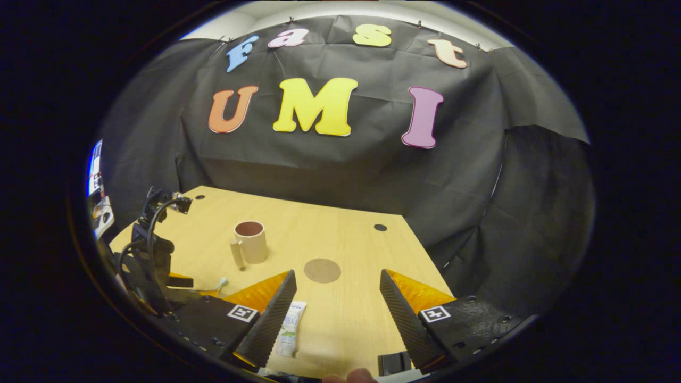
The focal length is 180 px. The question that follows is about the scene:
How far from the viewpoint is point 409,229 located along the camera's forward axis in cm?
63.1

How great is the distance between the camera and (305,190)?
753 mm

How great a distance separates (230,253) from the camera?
13.34 inches

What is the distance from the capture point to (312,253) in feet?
1.361

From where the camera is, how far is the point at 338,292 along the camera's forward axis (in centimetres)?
30.3

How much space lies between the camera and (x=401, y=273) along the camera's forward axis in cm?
37.8

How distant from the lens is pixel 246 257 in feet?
1.051

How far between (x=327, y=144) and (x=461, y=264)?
101.4 cm

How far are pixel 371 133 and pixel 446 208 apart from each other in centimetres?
53.1

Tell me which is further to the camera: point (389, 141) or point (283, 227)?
point (389, 141)

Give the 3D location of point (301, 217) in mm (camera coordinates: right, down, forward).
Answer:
(-141, 86, 592)

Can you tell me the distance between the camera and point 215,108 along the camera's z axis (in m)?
0.614

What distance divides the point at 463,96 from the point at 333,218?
2.882 feet

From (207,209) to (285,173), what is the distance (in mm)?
387

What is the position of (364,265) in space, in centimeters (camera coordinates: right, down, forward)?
(5.9, 19.8, 40.0)

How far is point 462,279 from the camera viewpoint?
66.8 centimetres

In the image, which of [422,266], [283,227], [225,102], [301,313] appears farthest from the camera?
[225,102]

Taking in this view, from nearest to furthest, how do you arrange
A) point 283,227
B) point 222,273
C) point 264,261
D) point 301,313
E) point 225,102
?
point 301,313 < point 222,273 < point 264,261 < point 283,227 < point 225,102

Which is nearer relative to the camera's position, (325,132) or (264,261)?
(264,261)

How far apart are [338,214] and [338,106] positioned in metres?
0.501

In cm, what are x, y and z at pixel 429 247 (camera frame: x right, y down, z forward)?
(48.5, 31.7, 80.6)

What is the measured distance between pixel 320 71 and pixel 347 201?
704 mm

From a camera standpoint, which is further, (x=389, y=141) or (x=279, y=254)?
(x=389, y=141)
